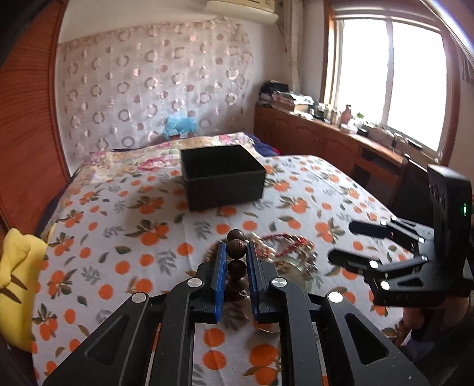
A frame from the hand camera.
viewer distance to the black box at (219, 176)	26.0 centimeters.
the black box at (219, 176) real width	12.5 centimeters.
